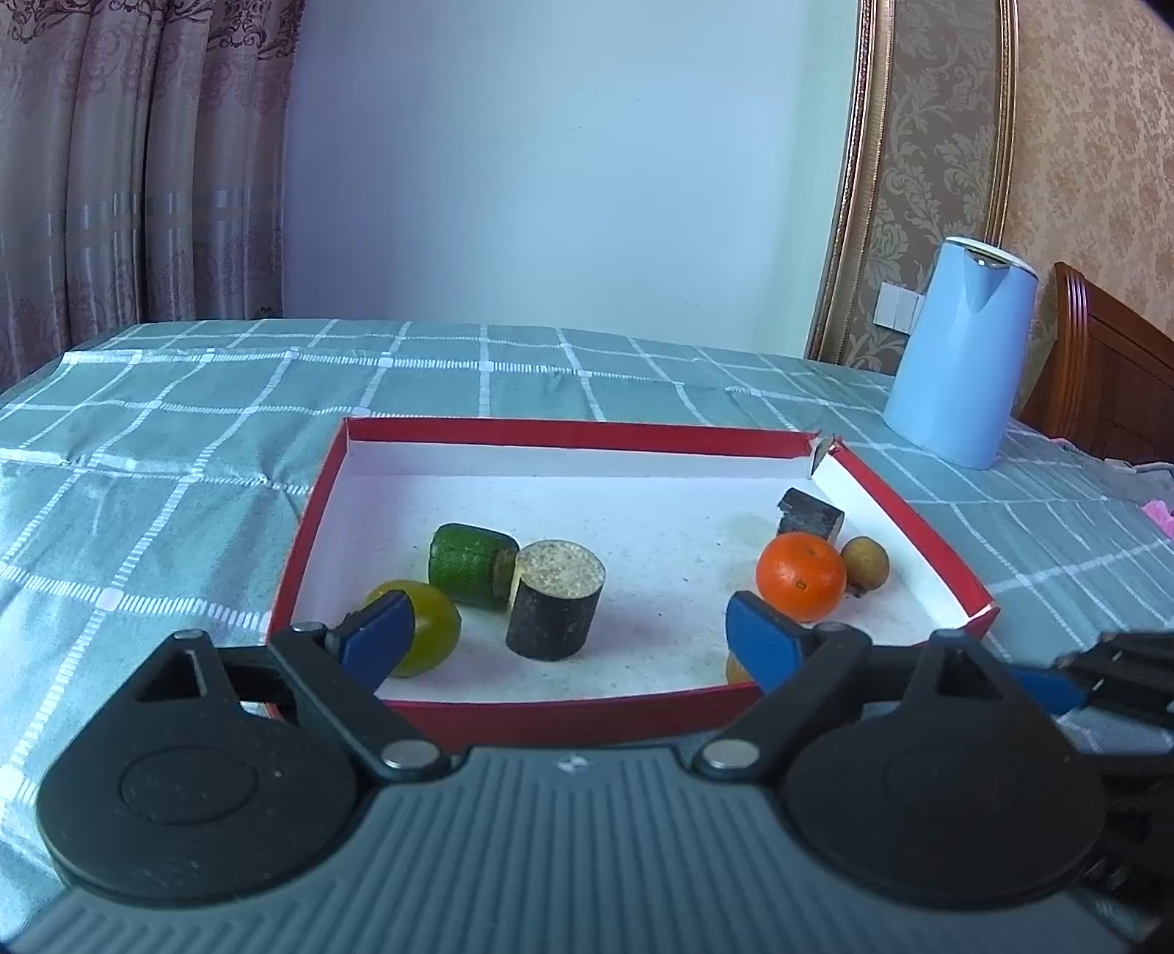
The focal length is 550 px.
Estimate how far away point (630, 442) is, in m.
0.331
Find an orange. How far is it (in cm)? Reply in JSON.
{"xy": [802, 585], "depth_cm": 22.7}
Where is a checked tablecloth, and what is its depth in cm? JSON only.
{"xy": [147, 456], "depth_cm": 27.7}
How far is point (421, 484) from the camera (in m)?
0.297
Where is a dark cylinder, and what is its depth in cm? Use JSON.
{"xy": [555, 610], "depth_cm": 18.8}
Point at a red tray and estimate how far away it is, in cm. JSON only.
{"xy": [309, 529], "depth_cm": 20.7}
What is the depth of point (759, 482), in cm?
35.4
